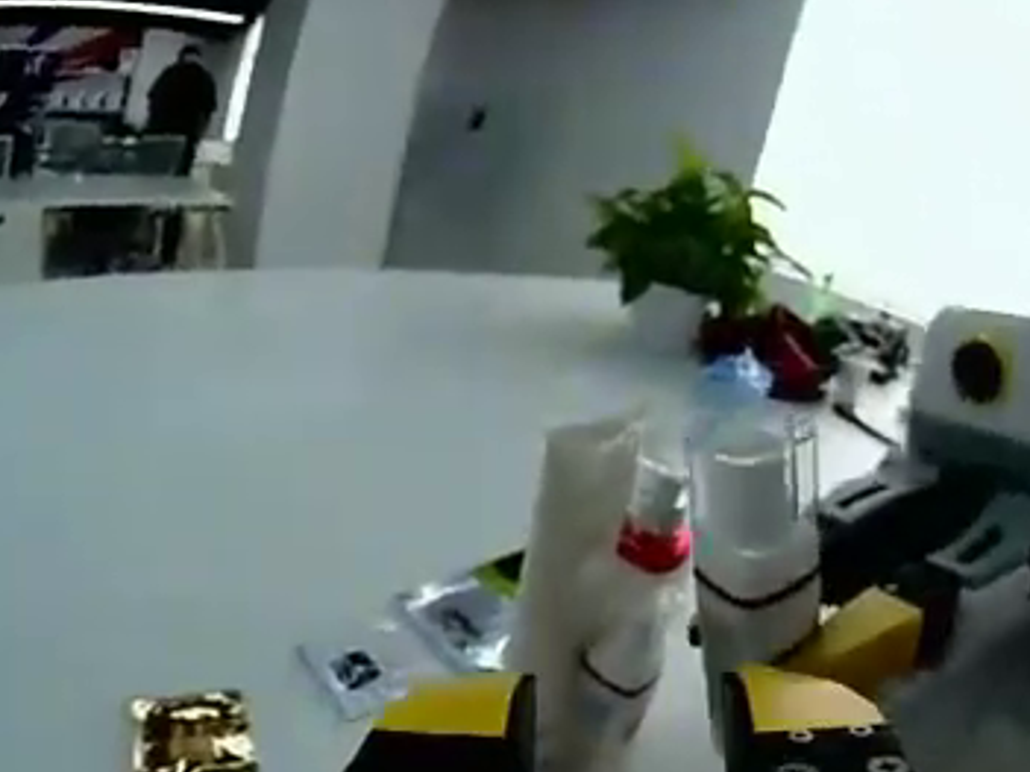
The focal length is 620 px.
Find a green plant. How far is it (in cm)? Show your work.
Position in the image: (688, 236)
Edges: (655, 188), (744, 312)
Apparent size = sqrt((744 - 655)^2 + (312 - 188)^2) = 153 px
Physical size ≈ 27.5 cm
Distance = focal length * physical size / apparent size = 620 * 27.5 / 153 = 111.4 cm
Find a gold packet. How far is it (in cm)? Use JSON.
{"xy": [192, 749], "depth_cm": 21.0}
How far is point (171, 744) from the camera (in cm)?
20.7
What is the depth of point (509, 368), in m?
0.841
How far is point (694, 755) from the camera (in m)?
0.300
